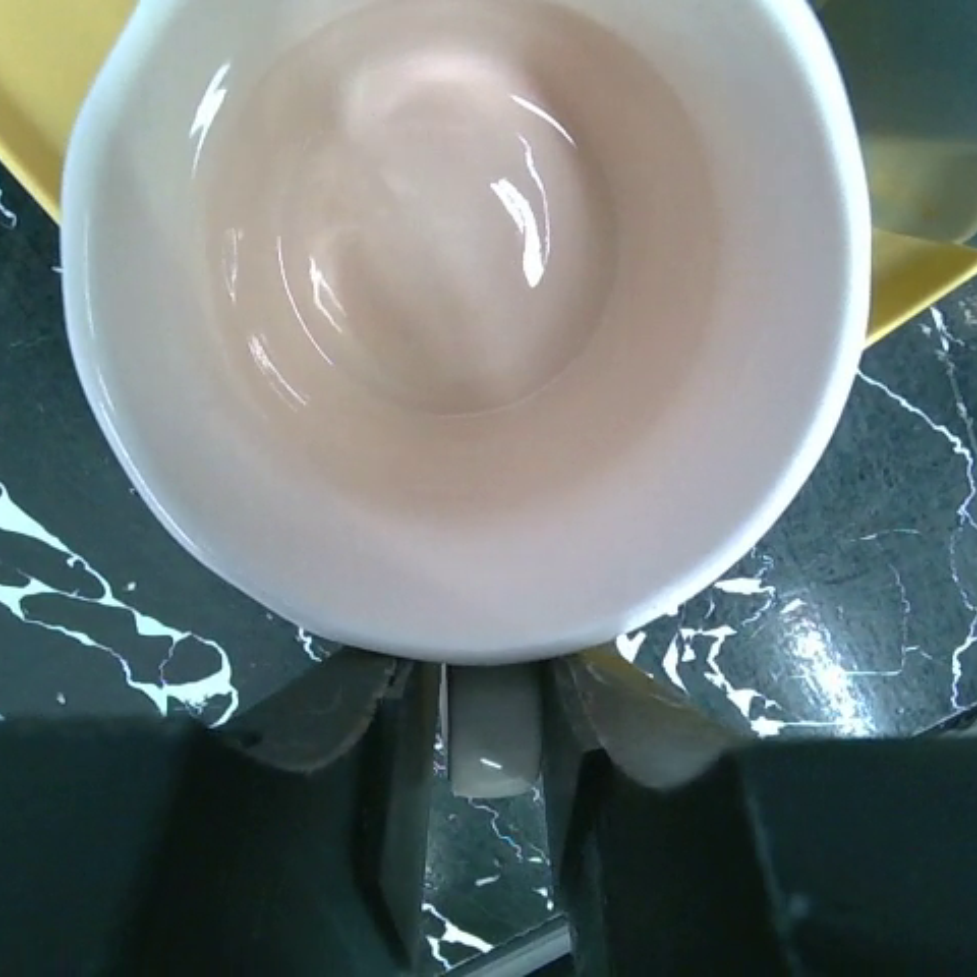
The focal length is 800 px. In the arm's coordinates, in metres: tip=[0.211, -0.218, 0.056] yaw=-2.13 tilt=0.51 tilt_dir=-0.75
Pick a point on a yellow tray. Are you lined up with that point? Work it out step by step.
Yellow tray: pixel (13, 62)
Spot straight below the gripper: (491, 598)
Offset right in the picture ~ -0.086 m
Offset up in the picture ~ 0.094 m
Picture right, in the arm's axes = (cos(yaw), sin(yaw)) = (cos(-2.13), sin(-2.13)) = (-0.531, -0.848)
Picture up, in the arm's axes = (-sin(yaw), cos(yaw)) = (0.848, -0.531)
Move = offset right * picture right + offset up * picture up = -0.086 * (-0.531, -0.848) + 0.094 * (0.848, -0.531) = (0.125, 0.023) m
Target = tip + move = (0.211, -0.218) + (0.125, 0.023) = (0.336, -0.195) m
Length of the move = sqrt(0.125**2 + 0.023**2) = 0.127 m
Lined up (within 0.02 m)? 0.127 >= 0.02, so no
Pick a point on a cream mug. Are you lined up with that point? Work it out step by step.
Cream mug: pixel (595, 259)
Spot straight below the gripper: (491, 598)
Offset right in the picture ~ 0.018 m
Offset up in the picture ~ 0.061 m
Picture right, in the arm's axes = (cos(yaw), sin(yaw)) = (cos(-2.13), sin(-2.13)) = (-0.531, -0.848)
Picture up, in the arm's axes = (-sin(yaw), cos(yaw)) = (0.848, -0.531)
Move = offset right * picture right + offset up * picture up = 0.018 * (-0.531, -0.848) + 0.061 * (0.848, -0.531) = (0.042, -0.048) m
Target = tip + move = (0.211, -0.218) + (0.042, -0.048) = (0.253, -0.266) m
Length of the move = sqrt(0.042**2 + (-0.048)**2) = 0.064 m
Lined up (within 0.02 m)? 0.064 >= 0.02, so no
